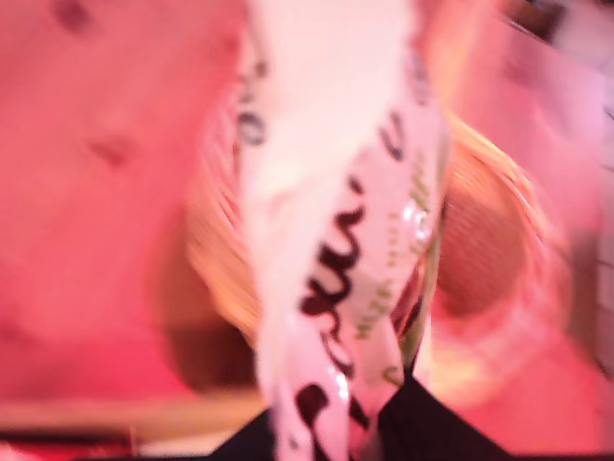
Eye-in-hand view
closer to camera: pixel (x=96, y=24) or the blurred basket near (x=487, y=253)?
blurred basket near (x=487, y=253)

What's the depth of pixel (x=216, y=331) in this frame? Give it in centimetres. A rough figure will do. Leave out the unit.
36

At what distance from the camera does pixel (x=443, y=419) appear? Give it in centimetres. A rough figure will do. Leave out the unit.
9

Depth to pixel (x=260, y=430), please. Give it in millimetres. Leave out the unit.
87

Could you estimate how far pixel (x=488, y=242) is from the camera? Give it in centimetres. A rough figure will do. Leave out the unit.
36

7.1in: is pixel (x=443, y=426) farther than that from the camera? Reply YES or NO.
NO

